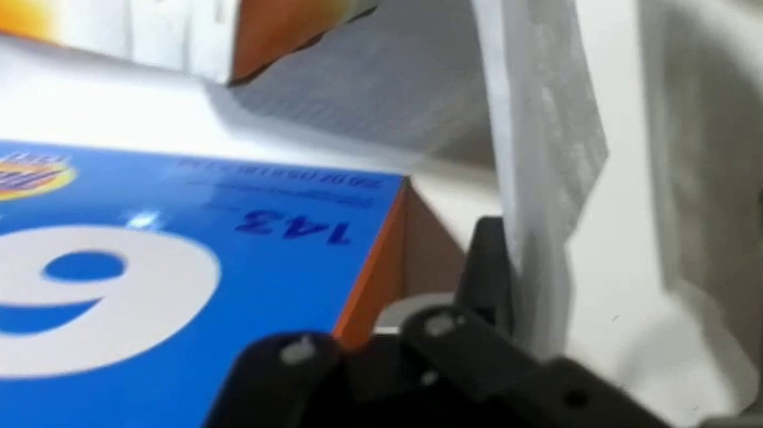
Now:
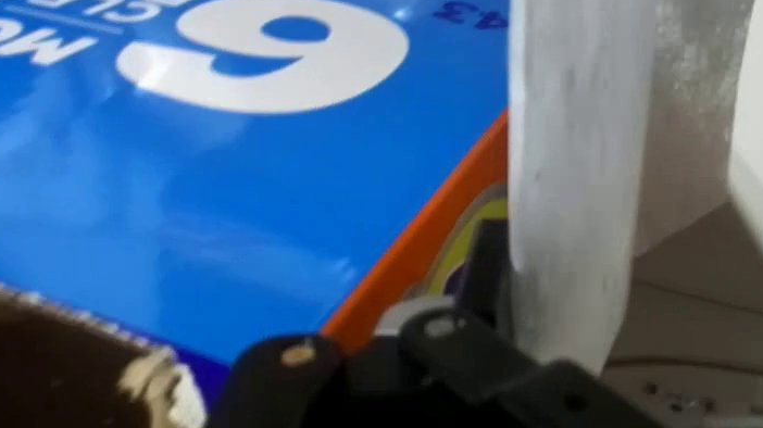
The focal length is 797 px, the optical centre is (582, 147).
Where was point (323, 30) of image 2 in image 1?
[118, 264]
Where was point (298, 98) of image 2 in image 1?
[101, 349]
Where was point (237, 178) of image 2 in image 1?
out of view
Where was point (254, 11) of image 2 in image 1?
[30, 251]
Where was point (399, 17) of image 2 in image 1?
[200, 237]
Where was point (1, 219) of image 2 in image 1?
out of view
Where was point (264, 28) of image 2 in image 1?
[46, 271]
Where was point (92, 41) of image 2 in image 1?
out of view
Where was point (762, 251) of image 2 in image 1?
hidden
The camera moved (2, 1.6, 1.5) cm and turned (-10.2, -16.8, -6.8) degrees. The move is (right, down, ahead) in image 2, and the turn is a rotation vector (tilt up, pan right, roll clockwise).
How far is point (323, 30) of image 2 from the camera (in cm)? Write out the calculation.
In image 1: (118, 264)
Lens distortion: small
Without the rotation = (118, 264) rotated by (10.2, 16.8, 6.8) degrees = (392, 79)
Disparity in x = 392 - 323 = 69 px
Pixels from centre = 392 - 582 = -190 px
Depth = (focal length * move right - pixels from centre * move ahead) / disparity = (797 * 2 - (-190) * 1.5) / 69 = (1594 - (-285)) / 69 = 1879 / 69 = 27.2 cm
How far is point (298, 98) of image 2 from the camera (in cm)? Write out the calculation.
In image 1: (101, 349)
Lens distortion: small
Without the rotation = (101, 349) rotated by (10.2, 16.8, 6.8) degrees = (376, 151)
Disparity in x = 376 - 298 = 78 px
Pixels from centre = 376 - 582 = -206 px
Depth = (focal length * move right - pixels from centre * move ahead) / disparity = (797 * 2 - (-206) * 1.5) / 78 = (1594 - (-309)) / 78 = 1903 / 78 = 24.4 cm
